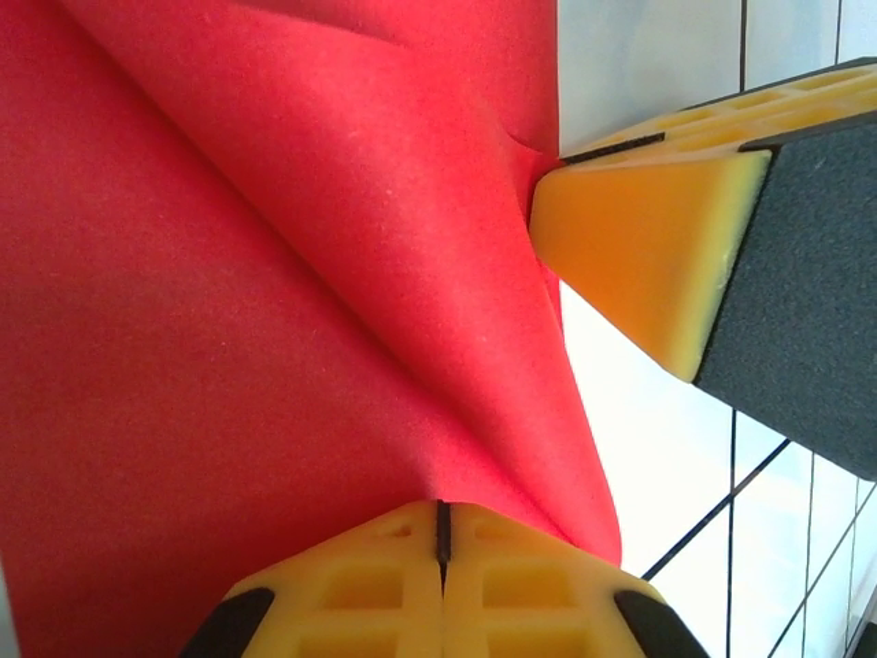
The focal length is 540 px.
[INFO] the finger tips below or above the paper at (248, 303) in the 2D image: below
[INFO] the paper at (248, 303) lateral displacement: 0.026 m left
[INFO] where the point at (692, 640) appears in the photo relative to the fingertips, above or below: below
